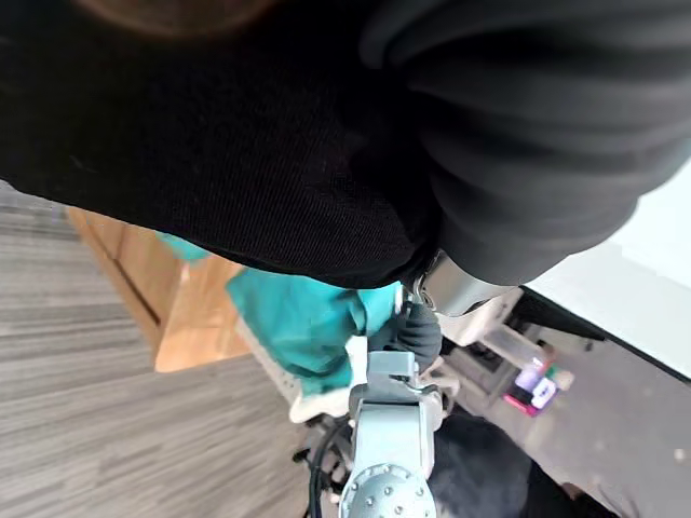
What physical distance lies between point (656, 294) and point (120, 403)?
119.6cm

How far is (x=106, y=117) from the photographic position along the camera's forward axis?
3.66 inches

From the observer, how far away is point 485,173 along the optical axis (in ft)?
0.229

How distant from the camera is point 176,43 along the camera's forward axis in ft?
0.281

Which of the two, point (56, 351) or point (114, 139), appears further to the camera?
point (56, 351)

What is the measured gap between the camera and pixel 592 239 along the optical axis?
82 millimetres

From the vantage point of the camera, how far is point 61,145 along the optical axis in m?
0.096

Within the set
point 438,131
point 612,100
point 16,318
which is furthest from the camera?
point 16,318

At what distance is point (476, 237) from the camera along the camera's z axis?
0.090 m

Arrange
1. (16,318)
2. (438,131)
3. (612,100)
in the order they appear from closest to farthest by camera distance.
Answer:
(612,100) → (438,131) → (16,318)

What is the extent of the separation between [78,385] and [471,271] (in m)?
1.017

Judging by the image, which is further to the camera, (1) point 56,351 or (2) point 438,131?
(1) point 56,351

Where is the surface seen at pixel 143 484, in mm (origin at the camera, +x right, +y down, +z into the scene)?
(-705, 717, 1089)

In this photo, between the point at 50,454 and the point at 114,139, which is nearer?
the point at 114,139

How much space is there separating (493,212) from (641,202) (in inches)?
21.17

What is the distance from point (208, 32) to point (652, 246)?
2.002 ft

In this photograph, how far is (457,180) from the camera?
7.8 cm

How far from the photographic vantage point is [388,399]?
0.742ft

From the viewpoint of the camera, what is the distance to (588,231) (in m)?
0.078

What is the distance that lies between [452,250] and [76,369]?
3.223 ft

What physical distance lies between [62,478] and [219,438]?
0.517 meters

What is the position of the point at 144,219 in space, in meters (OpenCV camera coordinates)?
(-0.066, -0.016, 0.102)

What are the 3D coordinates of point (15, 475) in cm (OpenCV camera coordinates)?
(-81.3, 49.5, 76.3)
